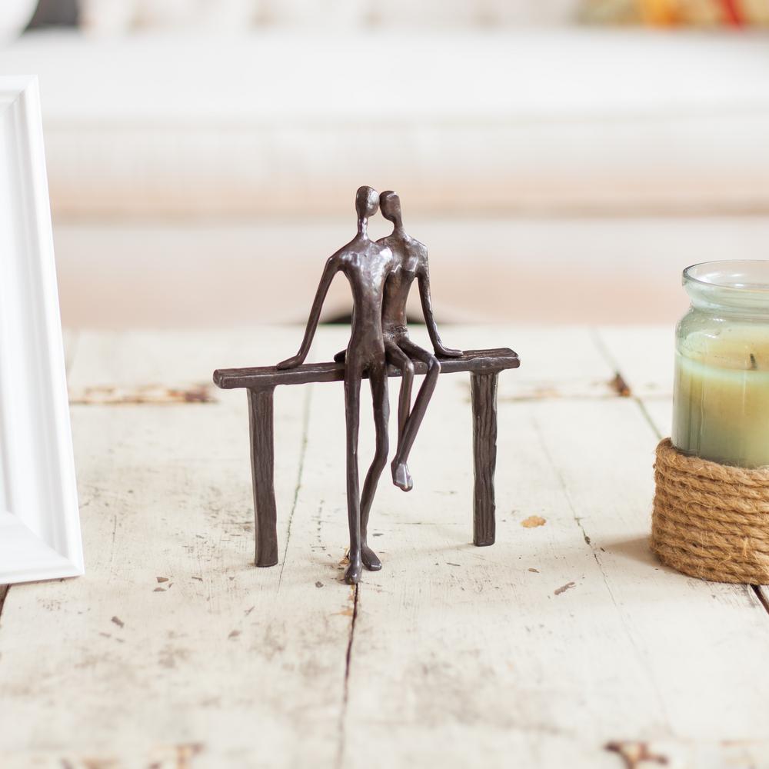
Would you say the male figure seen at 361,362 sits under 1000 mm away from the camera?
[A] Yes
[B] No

[A] Yes

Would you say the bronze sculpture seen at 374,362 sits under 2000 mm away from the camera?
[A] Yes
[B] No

[A] Yes

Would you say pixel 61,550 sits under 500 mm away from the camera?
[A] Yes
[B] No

[B] No

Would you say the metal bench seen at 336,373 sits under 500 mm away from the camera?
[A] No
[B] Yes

[A] No

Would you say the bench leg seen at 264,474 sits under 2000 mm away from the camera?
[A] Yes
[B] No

[A] Yes

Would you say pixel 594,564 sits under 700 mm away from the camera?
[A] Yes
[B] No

[B] No

